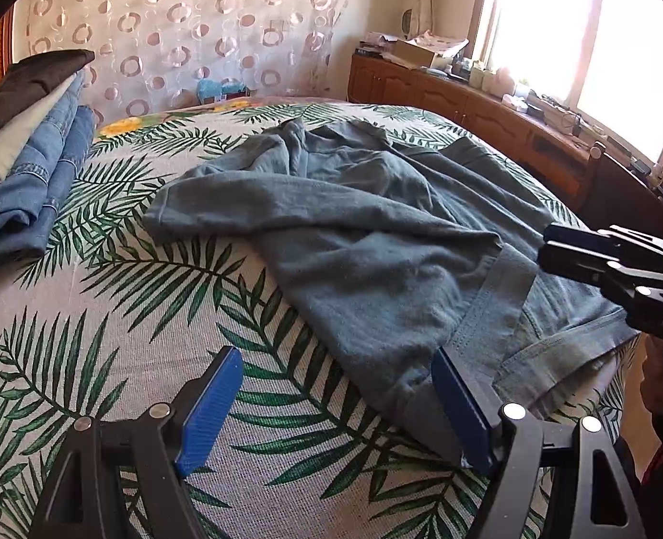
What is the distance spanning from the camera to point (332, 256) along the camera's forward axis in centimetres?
15.0

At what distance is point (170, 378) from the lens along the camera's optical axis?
105 millimetres

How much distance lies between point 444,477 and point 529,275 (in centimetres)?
12.1

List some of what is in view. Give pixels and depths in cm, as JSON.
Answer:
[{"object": "blue-grey pants", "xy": [373, 252], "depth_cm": 15.1}, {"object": "palm-leaf bedspread", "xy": [162, 319], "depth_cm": 12.3}, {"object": "wooden cabinet", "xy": [488, 118], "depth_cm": 110.7}]

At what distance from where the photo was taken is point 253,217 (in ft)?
0.522

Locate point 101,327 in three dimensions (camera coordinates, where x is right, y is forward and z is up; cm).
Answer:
(-11.5, 11.3, -2.8)

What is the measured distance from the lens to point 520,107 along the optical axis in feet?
3.354

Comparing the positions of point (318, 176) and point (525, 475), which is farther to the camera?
point (318, 176)

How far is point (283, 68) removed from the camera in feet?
5.243

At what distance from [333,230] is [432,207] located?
0.279ft

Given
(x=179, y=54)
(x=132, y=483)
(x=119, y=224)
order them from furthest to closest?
(x=179, y=54) → (x=119, y=224) → (x=132, y=483)

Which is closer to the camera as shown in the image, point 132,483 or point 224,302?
point 132,483

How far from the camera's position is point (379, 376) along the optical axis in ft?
0.365

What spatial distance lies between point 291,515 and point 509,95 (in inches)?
67.56

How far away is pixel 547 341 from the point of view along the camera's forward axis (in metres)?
0.131

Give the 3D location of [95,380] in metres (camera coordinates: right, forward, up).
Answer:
(-0.107, 0.095, -0.049)

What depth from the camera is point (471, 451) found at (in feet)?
0.209

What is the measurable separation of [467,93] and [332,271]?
148.0 cm
